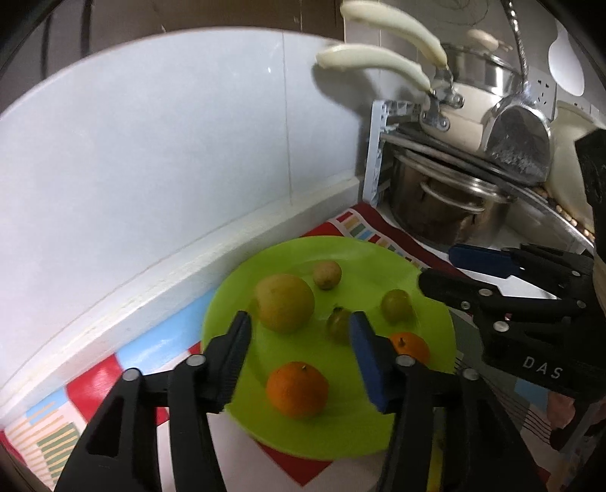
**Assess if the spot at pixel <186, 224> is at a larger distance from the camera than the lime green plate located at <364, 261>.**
no

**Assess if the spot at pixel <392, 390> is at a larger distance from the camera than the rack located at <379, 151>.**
no

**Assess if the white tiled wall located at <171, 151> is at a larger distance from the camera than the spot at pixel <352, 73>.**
no

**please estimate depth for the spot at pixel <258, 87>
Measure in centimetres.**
Around 16.4 centimetres.

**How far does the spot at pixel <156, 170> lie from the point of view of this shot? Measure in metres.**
Estimated at 0.144 metres.

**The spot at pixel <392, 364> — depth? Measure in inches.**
Looks like 2.9 inches.

